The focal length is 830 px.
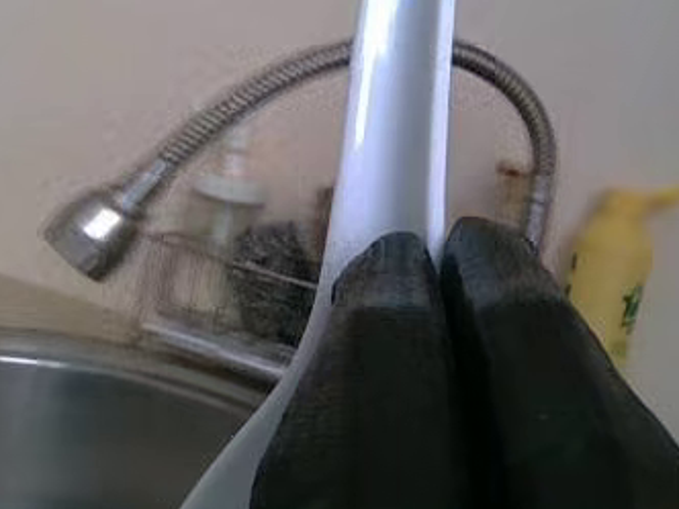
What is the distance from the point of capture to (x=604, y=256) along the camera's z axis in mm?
502

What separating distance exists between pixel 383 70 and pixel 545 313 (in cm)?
6.1

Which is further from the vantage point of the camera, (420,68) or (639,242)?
(639,242)

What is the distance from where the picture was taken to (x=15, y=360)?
1.853 ft

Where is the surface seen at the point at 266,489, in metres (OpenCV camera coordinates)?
(-0.005, 0.018, 0.065)

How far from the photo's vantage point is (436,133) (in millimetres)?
117

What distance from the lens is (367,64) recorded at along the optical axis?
124mm

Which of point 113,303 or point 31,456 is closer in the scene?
point 31,456

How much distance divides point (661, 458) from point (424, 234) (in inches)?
2.00

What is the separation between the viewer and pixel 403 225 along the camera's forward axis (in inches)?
4.38

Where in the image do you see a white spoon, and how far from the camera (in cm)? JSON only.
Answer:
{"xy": [403, 25], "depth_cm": 12.4}

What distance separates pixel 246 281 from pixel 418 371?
1.727 feet

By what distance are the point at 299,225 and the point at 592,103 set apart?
21.5 centimetres

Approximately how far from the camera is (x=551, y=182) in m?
0.447

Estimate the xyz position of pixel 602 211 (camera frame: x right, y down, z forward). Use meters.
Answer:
(0.165, -0.027, 0.516)

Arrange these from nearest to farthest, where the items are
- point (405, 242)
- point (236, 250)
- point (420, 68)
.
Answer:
point (405, 242), point (420, 68), point (236, 250)

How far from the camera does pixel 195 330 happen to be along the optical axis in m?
0.597

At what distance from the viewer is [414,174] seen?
11.5cm
